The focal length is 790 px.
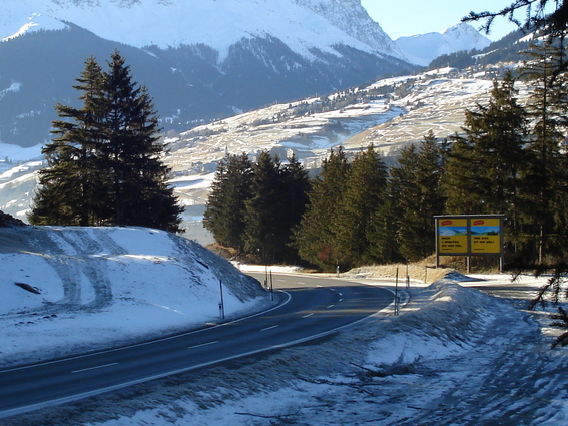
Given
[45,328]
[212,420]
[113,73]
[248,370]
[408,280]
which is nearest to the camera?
[212,420]

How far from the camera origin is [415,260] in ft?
223

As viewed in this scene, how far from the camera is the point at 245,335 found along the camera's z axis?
90.4 feet

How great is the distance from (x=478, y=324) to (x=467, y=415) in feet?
47.4

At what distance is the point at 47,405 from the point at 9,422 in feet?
6.62

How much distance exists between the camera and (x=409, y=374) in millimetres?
20564

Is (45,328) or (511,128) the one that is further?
(511,128)

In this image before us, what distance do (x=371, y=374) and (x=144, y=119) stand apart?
132 feet

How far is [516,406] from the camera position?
16.5m

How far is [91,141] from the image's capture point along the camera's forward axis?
183 ft

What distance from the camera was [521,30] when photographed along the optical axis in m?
5.22

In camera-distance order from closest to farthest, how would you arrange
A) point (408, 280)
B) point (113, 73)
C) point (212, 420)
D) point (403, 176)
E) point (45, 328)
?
point (212, 420) → point (45, 328) → point (408, 280) → point (113, 73) → point (403, 176)

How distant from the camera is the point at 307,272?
262 ft

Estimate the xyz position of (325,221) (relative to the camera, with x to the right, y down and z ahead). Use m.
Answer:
(3.89, 0.68, 80.56)

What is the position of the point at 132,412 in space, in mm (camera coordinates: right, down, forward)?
(-2786, 3626, 14713)

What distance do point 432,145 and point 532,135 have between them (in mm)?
12301

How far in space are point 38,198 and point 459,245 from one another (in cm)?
3120

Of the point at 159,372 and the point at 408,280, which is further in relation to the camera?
the point at 408,280

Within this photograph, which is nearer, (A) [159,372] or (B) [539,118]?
(A) [159,372]

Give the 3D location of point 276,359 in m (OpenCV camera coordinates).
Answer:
(-0.23, 3.61, 20.46)

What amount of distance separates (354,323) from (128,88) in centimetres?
3347

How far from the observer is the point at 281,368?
19.7 meters

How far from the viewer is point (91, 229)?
4664 centimetres
